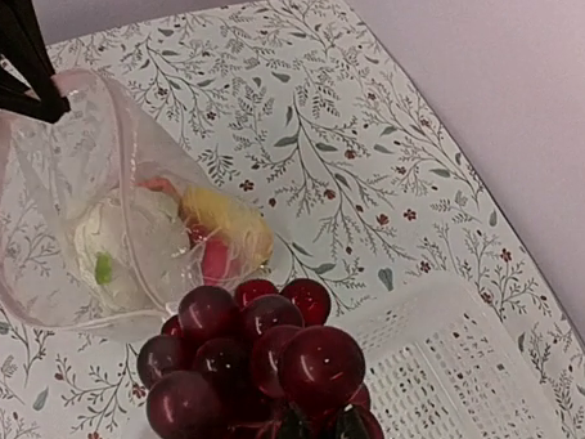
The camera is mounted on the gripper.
In camera coordinates, the point at (472, 75) has a depth of 56 centimeters.
In this photo, of the point at (554, 144) and the point at (426, 151), the more distant one is the point at (426, 151).
The distance from the camera to the point at (480, 386) is 40 centimeters.
The point at (175, 16) and the point at (554, 144) sit about 65 centimeters from each other.
The point at (175, 16) has a depth from the camera of 71 centimeters.
Relative to the camera, the point at (435, 317) sits at a depth of 42 centimeters.
The camera sees the point at (388, 26) at a depth of 69 centimeters.
